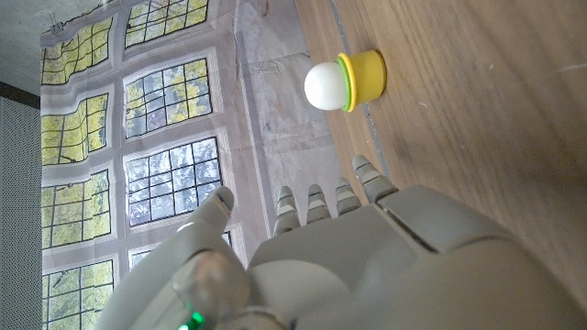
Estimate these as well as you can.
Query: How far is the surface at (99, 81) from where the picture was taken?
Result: 64.8 cm.
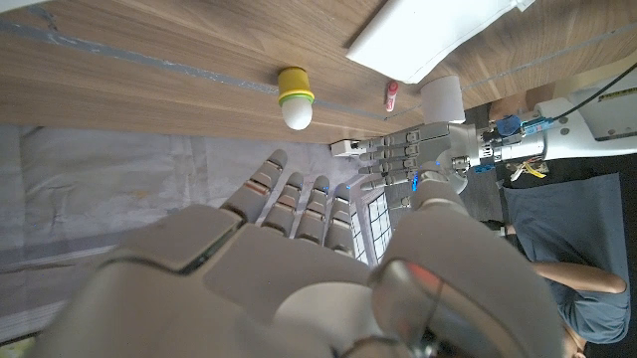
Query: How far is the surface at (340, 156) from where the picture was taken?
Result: 90.7 cm.
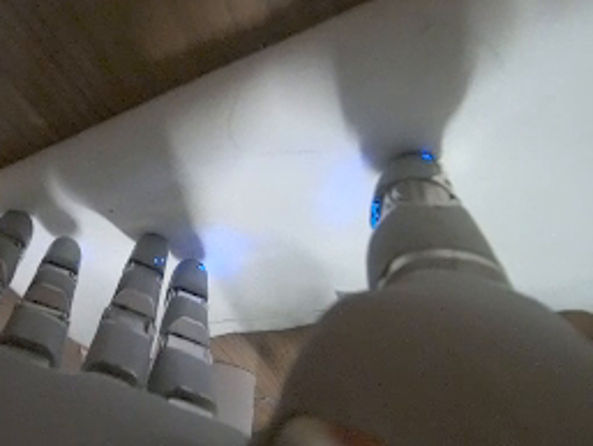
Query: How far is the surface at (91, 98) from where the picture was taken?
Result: 13.7 cm.
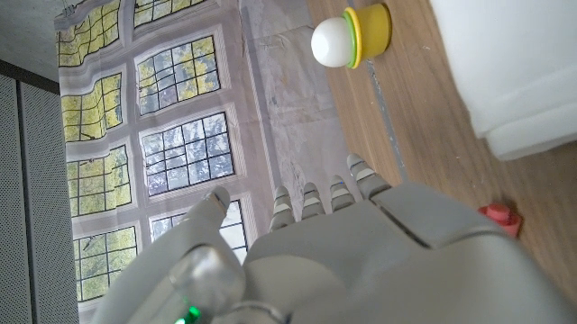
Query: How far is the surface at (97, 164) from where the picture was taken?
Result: 65.9 cm.
